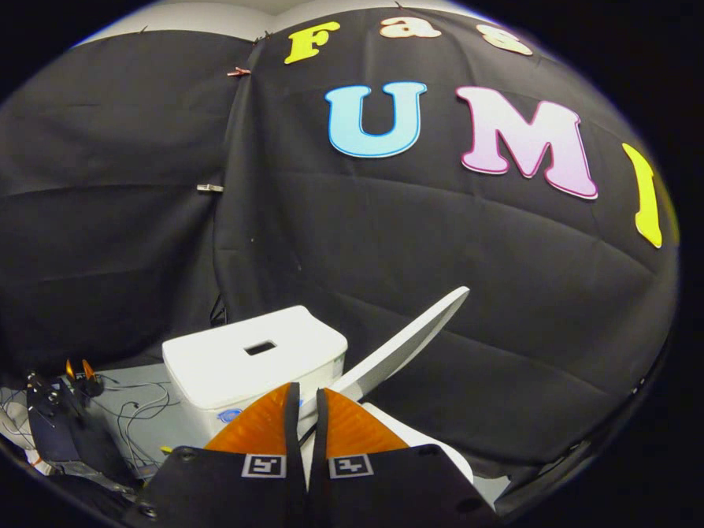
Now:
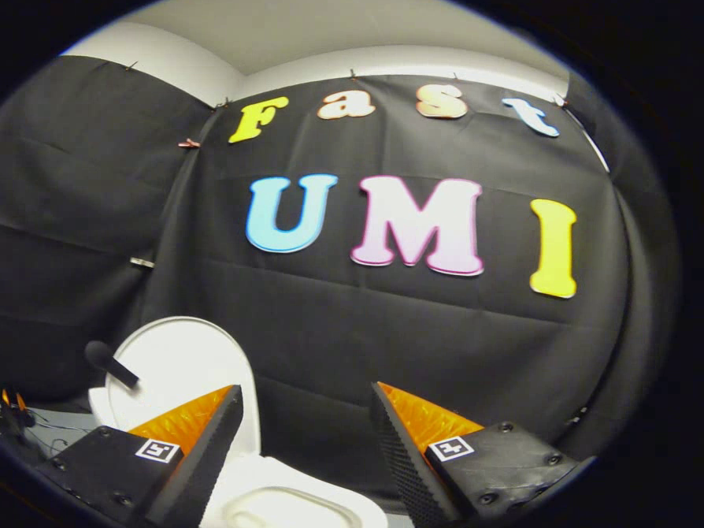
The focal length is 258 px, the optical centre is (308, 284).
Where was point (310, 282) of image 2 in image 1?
[416, 191]
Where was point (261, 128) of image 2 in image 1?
[319, 48]
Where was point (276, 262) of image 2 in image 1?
[369, 171]
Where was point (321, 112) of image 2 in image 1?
[383, 32]
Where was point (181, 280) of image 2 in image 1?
[257, 200]
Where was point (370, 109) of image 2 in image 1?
[436, 32]
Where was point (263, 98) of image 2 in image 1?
[309, 25]
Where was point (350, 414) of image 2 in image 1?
[457, 344]
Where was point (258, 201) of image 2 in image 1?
[338, 109]
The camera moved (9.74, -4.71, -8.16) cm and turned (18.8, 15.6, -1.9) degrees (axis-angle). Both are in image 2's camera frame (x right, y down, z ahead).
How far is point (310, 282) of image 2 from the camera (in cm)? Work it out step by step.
Same point in image 1: (416, 191)
Lens distortion: too large to triangulate
Estimated depth ≈ 75.2 cm
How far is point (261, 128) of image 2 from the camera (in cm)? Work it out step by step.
Same point in image 1: (319, 48)
Lens distortion: too large to triangulate
Estimated depth ≈ 100.2 cm
